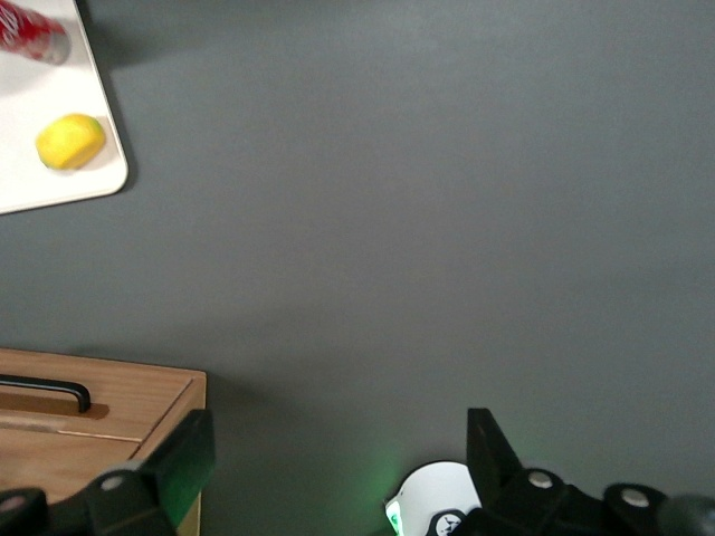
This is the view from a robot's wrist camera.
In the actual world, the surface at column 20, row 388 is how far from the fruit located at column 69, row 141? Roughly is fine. 12 inches
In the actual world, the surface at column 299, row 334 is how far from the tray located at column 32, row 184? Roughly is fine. 15 inches
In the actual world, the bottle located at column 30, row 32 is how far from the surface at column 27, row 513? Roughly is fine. 21 inches
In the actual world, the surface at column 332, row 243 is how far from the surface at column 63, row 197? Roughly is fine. 14 inches
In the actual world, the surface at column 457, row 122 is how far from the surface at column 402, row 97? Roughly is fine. 3 inches
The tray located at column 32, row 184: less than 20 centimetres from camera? no
